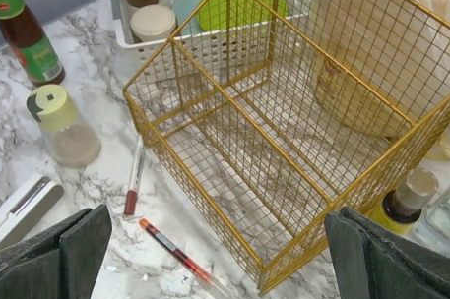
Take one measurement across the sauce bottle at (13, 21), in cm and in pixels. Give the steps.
Physical size ~ 4.5 cm
Edges: (1, 30), (30, 11)
Size in pixels = sqrt((30 - 1)**2 + (30 - 11)**2) = 35 px
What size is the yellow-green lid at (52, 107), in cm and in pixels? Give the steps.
Physical size ~ 5.6 cm
Edges: (38, 87), (65, 127)
Size in pixels = sqrt((65 - 38)**2 + (127 - 87)**2) = 48 px
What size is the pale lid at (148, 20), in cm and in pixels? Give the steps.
Physical size ~ 6.4 cm
Edges: (130, 21), (175, 19)
Size in pixels = sqrt((175 - 130)**2 + (21 - 19)**2) = 45 px
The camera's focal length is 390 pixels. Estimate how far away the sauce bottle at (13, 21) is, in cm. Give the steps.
Depth = focal length * physical size / size in pixels = 390 * 4.5 / 35 = 50.1 cm
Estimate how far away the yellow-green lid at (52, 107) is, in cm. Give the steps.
Depth = focal length * physical size / size in pixels = 390 * 5.6 / 48 = 45.5 cm
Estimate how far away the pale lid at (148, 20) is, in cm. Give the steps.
Depth = focal length * physical size / size in pixels = 390 * 6.4 / 45 = 55.5 cm
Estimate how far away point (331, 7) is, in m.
0.41
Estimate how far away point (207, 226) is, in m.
0.47
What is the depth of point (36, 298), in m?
0.10
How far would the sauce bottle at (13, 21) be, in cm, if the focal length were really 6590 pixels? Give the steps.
Depth = focal length * physical size / size in pixels = 6590 * 4.5 / 35 = 847.3 cm
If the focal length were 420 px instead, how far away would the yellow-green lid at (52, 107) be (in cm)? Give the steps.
Depth = focal length * physical size / size in pixels = 420 * 5.6 / 48 = 49.0 cm
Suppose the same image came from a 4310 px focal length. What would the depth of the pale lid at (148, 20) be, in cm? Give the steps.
Depth = focal length * physical size / size in pixels = 4310 * 6.4 / 45 = 613.0 cm
